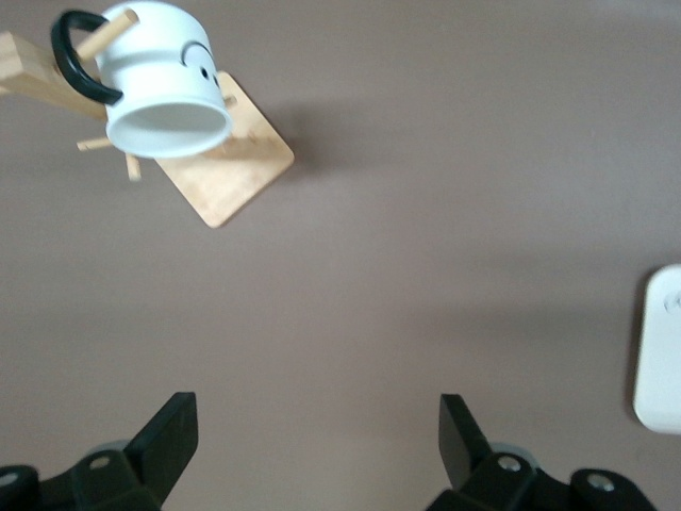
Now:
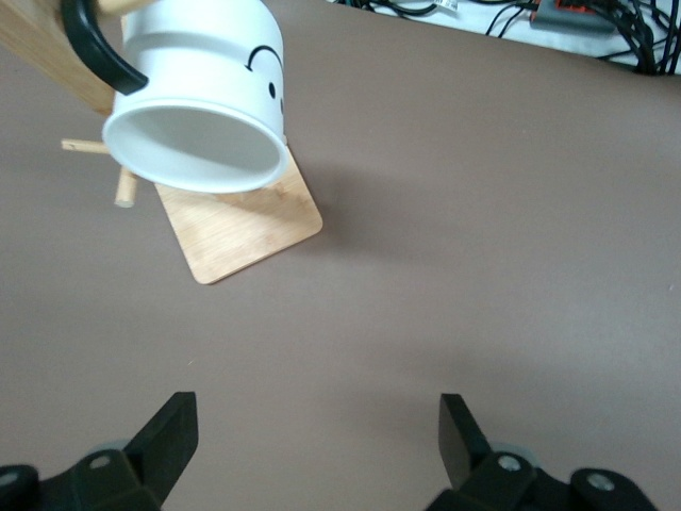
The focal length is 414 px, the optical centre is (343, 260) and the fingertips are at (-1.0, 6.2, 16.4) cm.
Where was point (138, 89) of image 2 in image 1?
[119, 101]
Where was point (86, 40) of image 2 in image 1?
[79, 80]
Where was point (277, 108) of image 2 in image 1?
[212, 84]
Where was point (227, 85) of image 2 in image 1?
[173, 81]
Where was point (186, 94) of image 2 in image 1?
[150, 95]
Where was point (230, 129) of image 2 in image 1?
[187, 109]
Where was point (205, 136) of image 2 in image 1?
[174, 117]
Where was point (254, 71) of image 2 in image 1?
[188, 65]
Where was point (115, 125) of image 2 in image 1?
[112, 128]
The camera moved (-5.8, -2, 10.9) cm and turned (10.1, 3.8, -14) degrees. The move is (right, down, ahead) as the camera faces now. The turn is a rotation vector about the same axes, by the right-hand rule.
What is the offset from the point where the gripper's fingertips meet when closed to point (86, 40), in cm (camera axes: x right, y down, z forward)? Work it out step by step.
Same point in image 1: (79, 80)
Lens distortion: small
With the camera's turn undone = (79, 80) rotated by (-10.1, -3.8, 14) degrees = (102, 97)
Disparity in y = 97 - 40 = 57 px
Pixels from centre = 97 - 260 = -163 px
Depth = (focal length * move down - pixels from centre * move ahead) / disparity = (414 * (-2) - (-163) * 10.9) / 57 = (-828 - (-1776.7)) / 57 = 948.7 / 57 = 16.6 cm
Right of the camera = (x - centre x) * depth / focal length = (86 - 343) * 16.6 / 414 = -10.3 cm
Down from the camera = (y - centre y) * depth / focal length = (40 - 260) * 16.6 / 414 = -8.8 cm
Offset = (right, down, depth) - fingertips = (-10.3, -8.8, 16.6) - (-1.0, 6.2, 16.4) = (-9.3, -15.0, 0.2) cm
Between the fingers? no
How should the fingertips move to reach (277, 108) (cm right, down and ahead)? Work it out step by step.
Same point in image 1: (212, 84)
Lens distortion: small
With the camera's turn undone = (212, 84) rotated by (-10.1, -3.8, 14) degrees = (227, 134)
Disparity in x = 227 - 277 = -50 px
Pixels from centre = 227 - 343 = -116 px
Depth = (focal length * move right - pixels from centre * move ahead) / disparity = (414 * (-5.8) - (-116) * 10.9) / (-50) = (-2401.2 - (-1264.4)) / (-50) = -1136.8 / (-50) = 22.7 cm
Right of the camera = (x - centre x) * depth / focal length = (277 - 343) * 22.7 / 414 = -3.6 cm
Down from the camera = (y - centre y) * depth / focal length = (108 - 260) * 22.7 / 414 = -8.3 cm
Offset = (right, down, depth) - fingertips = (-3.6, -8.3, 22.7) - (-1.0, 6.2, 16.4) = (-2.6, -14.5, 6.3) cm
Between the fingers? no
